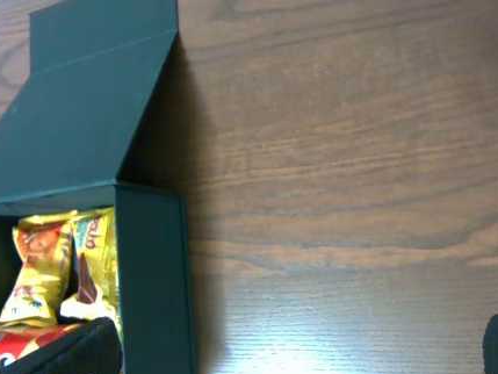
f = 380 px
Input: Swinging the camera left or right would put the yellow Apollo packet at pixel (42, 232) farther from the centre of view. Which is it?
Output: Right
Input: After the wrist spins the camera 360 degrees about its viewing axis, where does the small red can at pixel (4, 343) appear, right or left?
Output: Left
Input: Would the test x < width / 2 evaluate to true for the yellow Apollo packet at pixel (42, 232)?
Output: Yes
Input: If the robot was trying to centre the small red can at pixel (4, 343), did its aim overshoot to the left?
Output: No
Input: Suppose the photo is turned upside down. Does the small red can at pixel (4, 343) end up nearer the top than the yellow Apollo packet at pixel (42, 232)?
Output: Yes
